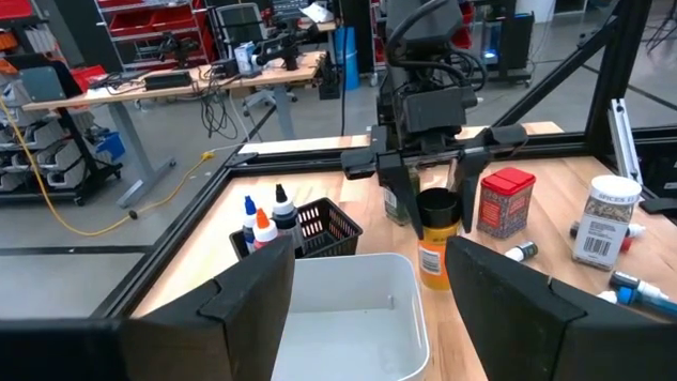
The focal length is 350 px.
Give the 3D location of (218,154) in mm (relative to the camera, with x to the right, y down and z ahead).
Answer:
(-1062, -317, 3074)

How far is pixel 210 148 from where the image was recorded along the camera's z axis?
127.40 inches

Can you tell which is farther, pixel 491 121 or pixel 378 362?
pixel 491 121

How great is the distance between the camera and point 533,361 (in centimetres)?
6.6

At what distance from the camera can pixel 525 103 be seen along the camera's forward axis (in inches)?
23.86

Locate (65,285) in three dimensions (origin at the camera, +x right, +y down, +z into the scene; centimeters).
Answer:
(-143.7, 49.9, 180.8)

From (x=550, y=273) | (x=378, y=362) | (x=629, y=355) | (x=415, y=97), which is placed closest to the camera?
(x=629, y=355)

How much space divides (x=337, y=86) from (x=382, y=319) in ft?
6.47

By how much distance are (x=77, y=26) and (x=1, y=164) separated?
271.2cm

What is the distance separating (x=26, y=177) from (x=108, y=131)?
0.81m

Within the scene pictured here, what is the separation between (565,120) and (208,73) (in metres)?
2.63

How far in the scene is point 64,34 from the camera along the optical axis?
4274 millimetres

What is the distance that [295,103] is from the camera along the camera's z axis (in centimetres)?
404.4

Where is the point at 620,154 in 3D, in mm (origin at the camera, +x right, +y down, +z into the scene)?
(473, -60, 570)

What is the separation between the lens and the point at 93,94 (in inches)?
81.51

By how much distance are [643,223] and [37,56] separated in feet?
9.25

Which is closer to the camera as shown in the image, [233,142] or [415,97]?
[415,97]

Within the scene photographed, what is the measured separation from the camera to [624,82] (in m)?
0.57

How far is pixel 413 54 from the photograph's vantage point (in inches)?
12.34

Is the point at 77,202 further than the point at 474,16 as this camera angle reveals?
No

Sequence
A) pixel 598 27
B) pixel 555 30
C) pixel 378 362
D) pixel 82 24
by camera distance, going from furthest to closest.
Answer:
pixel 555 30 > pixel 82 24 > pixel 598 27 > pixel 378 362

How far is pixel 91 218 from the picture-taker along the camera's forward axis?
2369 millimetres

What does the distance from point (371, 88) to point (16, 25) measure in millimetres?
3144
